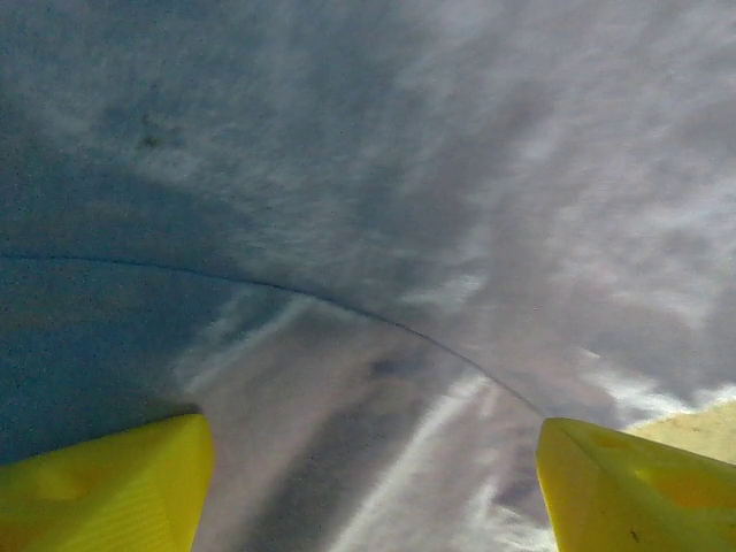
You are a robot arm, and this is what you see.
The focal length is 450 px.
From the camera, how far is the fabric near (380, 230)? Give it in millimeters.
Looks like 103 mm.
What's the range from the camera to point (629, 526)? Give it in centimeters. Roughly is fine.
That's 6 cm.
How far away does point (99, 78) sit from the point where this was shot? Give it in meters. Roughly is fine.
It's 0.07 m away.
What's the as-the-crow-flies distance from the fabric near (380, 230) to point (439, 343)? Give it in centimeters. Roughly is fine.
About 4 cm.
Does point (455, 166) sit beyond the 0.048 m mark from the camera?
yes
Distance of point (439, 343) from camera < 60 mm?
no
